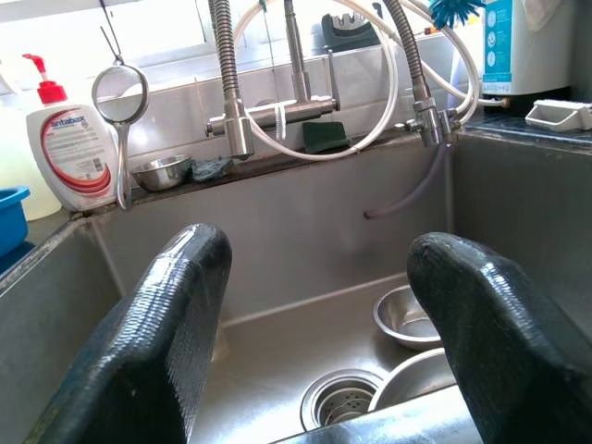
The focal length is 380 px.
Looking at this photo, what's the depth of point (127, 191)? Roughly is fine.
=> 49 centimetres.
Where along the depth axis is point (73, 247), counting from the camera? Roughly is fine.
=> 43 centimetres.
Let me check the distance from point (507, 265) to point (182, 333). Roughly is fine.
=> 6 centimetres.
For my depth test, please say which of point (353, 78) and point (507, 265) is the farther object.
=> Point (353, 78).
